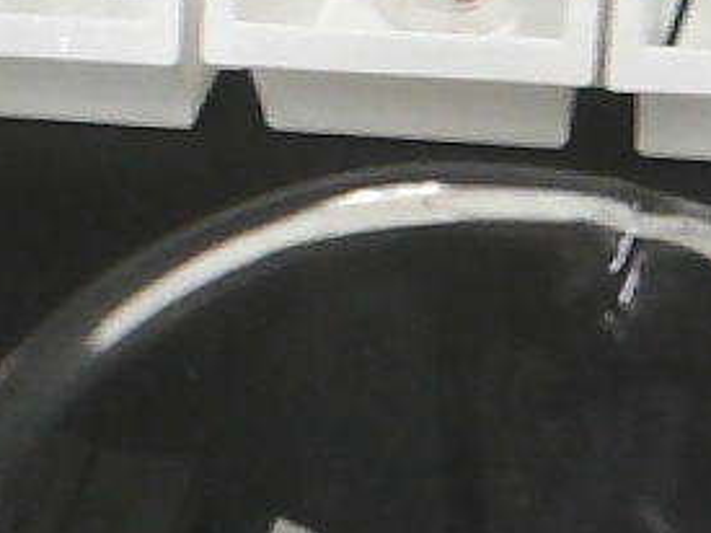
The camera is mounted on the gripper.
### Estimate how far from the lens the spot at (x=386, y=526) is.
0.119 m from the camera.

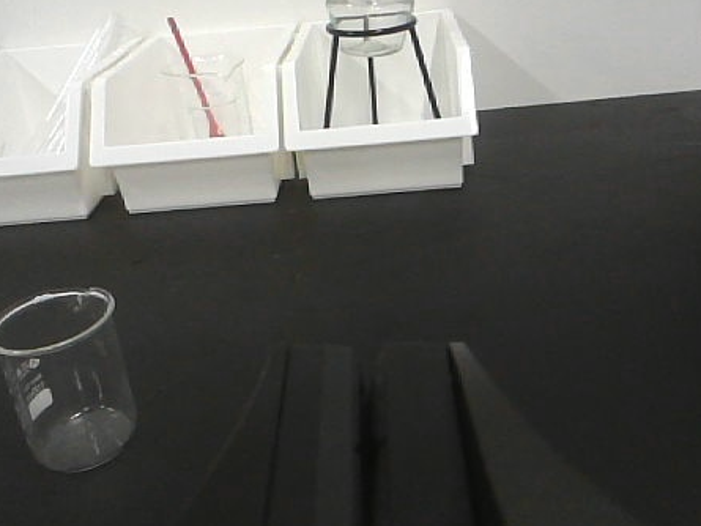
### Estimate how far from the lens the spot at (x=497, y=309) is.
0.472 m from the camera.

